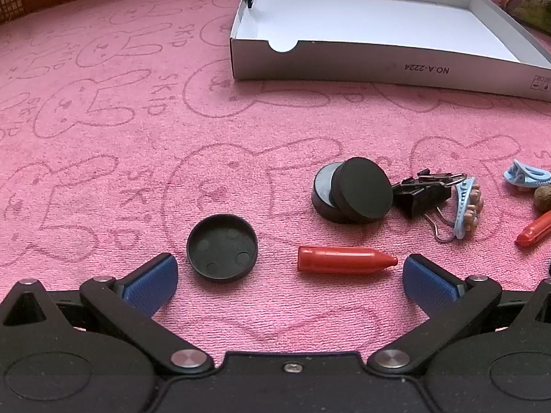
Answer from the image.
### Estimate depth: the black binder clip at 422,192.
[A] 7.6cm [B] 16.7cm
B

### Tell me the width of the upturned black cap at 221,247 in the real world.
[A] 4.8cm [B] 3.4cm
B

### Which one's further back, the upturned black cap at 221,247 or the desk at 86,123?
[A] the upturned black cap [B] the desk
B

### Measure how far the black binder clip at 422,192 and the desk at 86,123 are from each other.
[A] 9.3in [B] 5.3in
A

